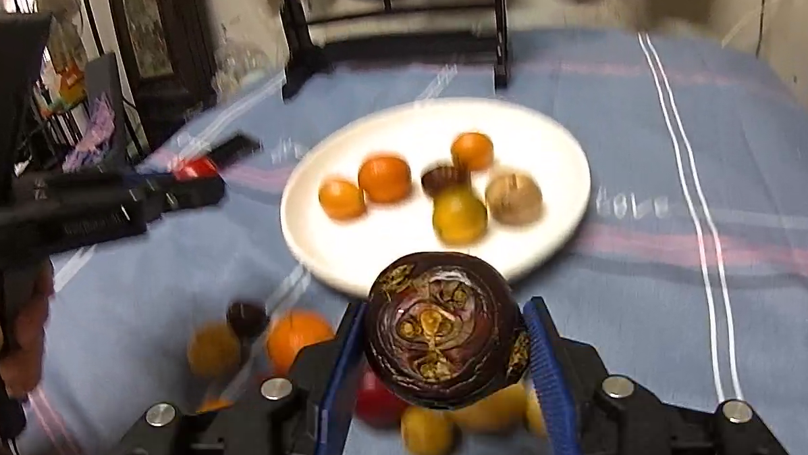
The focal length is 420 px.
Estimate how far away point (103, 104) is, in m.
1.47
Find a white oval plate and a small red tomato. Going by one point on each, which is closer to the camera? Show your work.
White oval plate: pixel (344, 254), depth ≈ 31.3 cm
Small red tomato: pixel (202, 166), depth ≈ 20.2 cm
Comparison: 20.2 < 31.3
Closer to the camera: small red tomato
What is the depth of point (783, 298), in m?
0.21
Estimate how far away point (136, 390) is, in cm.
22.0
